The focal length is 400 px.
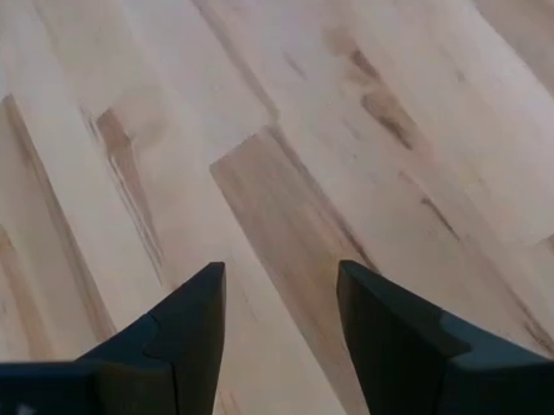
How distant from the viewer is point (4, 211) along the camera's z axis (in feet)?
0.76

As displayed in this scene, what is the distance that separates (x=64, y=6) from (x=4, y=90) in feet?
0.21

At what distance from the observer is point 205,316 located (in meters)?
0.07

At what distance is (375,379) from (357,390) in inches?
3.76

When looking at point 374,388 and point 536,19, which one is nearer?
point 374,388

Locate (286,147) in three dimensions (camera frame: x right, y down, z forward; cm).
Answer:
(0.4, -2.7, 18.5)

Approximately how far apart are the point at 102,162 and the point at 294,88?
4.41 inches

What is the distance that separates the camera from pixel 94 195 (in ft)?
0.70

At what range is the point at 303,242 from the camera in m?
0.18

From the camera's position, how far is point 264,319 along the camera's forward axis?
183mm

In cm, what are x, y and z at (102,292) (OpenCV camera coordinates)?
(-9.4, 4.6, 20.8)

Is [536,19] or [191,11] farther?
[191,11]

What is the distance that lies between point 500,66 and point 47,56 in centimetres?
23.8

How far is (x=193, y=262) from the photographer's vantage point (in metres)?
0.19

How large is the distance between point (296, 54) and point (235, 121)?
1.64 inches

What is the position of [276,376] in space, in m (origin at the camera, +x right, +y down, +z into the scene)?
(-0.001, 0.076, 0.179)

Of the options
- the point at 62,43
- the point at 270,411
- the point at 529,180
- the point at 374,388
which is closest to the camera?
the point at 374,388

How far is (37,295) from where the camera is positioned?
220 mm

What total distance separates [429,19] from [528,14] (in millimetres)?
35

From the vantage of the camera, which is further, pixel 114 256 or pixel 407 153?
pixel 114 256

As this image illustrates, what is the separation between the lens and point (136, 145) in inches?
8.20

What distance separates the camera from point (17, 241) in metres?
0.23

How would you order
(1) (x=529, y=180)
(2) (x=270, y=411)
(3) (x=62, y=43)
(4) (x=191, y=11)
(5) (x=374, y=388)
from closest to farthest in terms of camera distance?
(5) (x=374, y=388) < (1) (x=529, y=180) < (2) (x=270, y=411) < (4) (x=191, y=11) < (3) (x=62, y=43)
